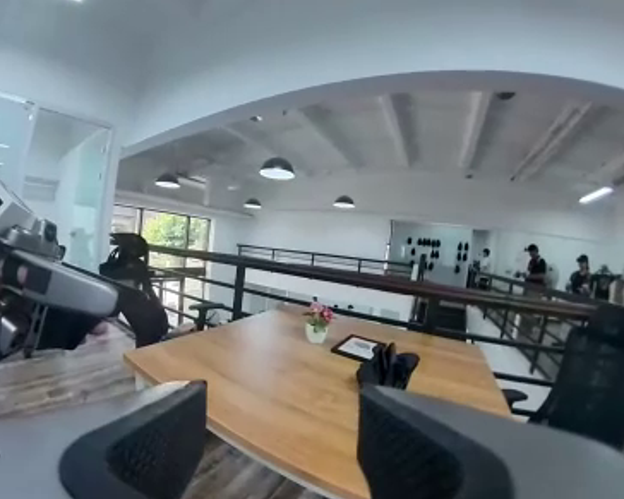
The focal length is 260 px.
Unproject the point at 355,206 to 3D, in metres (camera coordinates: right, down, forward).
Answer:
(1.078, -1.050, 6.356)

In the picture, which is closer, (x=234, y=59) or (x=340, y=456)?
(x=340, y=456)

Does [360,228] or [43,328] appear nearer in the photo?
[43,328]

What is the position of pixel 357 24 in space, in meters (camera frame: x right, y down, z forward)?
(0.335, -1.469, 1.419)

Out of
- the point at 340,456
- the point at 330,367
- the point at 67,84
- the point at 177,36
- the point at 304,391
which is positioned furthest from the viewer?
the point at 177,36

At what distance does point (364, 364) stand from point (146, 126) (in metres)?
3.176

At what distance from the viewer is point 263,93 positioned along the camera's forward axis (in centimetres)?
172.0

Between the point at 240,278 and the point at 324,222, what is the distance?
16.023 ft

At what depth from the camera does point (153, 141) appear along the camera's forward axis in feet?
8.131

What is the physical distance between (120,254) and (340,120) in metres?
4.385

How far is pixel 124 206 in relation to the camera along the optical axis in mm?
4731

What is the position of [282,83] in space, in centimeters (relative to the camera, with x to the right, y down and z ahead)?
(-18.5, -117.1, 165.3)

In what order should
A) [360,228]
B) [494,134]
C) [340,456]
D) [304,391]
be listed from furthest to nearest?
[360,228] > [494,134] > [304,391] > [340,456]

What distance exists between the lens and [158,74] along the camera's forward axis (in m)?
2.464

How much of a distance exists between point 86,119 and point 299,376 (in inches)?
135.36

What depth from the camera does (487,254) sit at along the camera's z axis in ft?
17.343

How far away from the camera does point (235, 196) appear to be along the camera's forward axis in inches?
254.58

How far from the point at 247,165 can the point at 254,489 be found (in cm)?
599.2

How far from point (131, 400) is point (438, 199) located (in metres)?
6.447

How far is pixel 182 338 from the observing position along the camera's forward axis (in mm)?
765

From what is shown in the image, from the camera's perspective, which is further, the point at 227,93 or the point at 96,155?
the point at 96,155

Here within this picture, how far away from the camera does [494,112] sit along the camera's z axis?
10.980 ft

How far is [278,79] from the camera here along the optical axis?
166.6 cm
